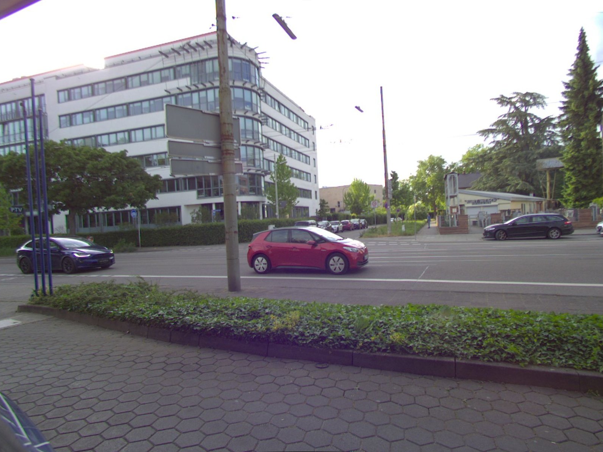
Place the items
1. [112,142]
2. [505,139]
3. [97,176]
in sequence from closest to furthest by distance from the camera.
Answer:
1. [97,176]
2. [112,142]
3. [505,139]

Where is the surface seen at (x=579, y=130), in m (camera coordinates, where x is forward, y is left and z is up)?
(38.82, -29.12, 9.74)

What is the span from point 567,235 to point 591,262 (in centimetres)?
1456

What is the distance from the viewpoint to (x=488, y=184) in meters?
70.9

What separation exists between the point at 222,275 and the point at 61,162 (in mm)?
23782

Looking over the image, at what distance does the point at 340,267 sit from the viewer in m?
12.0

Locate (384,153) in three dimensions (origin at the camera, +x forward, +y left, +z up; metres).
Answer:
(30.34, -6.75, 5.71)

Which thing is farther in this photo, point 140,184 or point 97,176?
point 97,176

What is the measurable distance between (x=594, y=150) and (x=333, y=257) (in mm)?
38418

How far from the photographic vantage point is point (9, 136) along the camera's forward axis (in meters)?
51.2

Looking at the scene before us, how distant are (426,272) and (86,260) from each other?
581 inches

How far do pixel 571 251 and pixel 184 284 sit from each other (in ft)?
46.0

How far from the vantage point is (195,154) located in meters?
8.98

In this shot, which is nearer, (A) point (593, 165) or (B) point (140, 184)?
(B) point (140, 184)

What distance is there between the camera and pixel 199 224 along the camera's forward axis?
129 feet

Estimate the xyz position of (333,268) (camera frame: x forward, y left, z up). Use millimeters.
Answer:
(11913, -1021, -1303)

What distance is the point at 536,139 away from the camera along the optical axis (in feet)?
231

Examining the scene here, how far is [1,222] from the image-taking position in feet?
140

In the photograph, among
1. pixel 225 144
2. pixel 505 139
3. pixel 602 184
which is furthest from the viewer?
pixel 505 139

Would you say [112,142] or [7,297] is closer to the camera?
[7,297]

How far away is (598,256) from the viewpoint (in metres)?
12.3

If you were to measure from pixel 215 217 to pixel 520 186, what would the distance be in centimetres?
5138

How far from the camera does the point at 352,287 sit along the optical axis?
9.87 m
